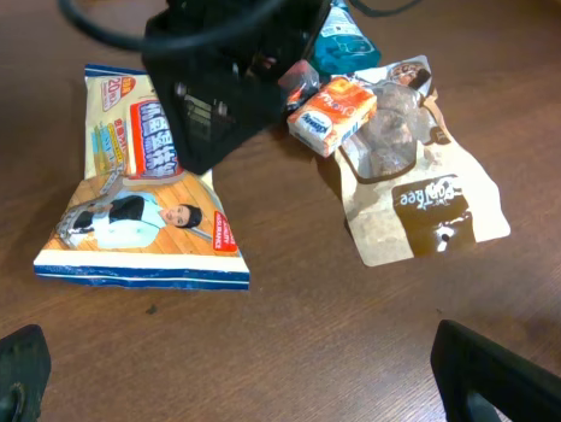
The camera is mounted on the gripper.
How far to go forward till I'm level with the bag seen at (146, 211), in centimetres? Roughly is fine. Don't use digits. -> Sixteen centimetres
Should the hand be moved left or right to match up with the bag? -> Left
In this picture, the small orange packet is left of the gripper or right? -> Right
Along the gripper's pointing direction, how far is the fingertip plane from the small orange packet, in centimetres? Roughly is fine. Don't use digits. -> Thirty-one centimetres
